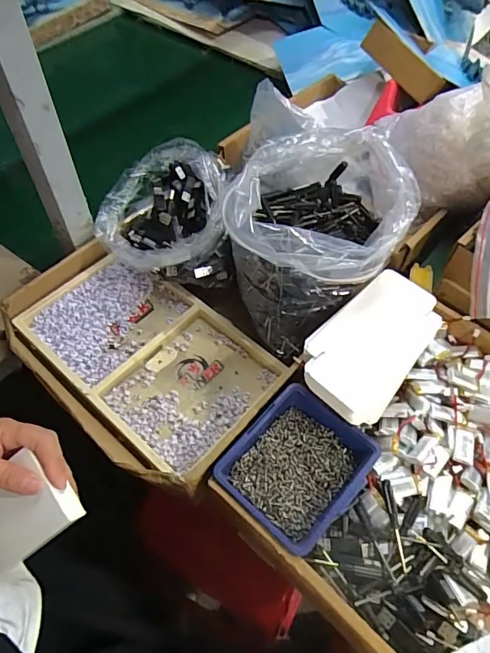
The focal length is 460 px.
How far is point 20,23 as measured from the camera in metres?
0.43

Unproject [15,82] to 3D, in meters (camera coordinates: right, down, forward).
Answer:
(-0.235, -0.250, 0.468)

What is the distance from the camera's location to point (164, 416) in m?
0.56

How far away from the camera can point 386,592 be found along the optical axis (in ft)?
1.44

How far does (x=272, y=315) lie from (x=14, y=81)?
370mm

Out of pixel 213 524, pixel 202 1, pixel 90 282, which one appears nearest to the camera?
pixel 90 282

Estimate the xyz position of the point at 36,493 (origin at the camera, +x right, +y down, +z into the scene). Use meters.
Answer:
(-0.165, 0.132, 0.362)

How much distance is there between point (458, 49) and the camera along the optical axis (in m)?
0.93

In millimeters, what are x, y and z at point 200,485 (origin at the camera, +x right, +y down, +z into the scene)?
(-46, 165, 475)

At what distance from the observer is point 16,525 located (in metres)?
0.38

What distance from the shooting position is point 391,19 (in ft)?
3.14

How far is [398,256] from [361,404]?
10.68 inches

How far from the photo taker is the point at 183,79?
3.858ft

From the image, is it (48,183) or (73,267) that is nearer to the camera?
(48,183)

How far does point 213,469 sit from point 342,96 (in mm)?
815

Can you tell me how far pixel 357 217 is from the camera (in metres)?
0.62

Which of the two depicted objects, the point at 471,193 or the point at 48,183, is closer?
the point at 48,183

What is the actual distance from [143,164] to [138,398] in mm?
348

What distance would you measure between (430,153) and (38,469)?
2.137ft

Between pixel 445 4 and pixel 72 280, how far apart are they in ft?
3.57

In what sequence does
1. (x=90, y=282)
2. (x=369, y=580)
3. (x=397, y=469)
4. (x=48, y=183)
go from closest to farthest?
1. (x=369, y=580)
2. (x=397, y=469)
3. (x=48, y=183)
4. (x=90, y=282)

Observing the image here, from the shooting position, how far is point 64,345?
599 mm
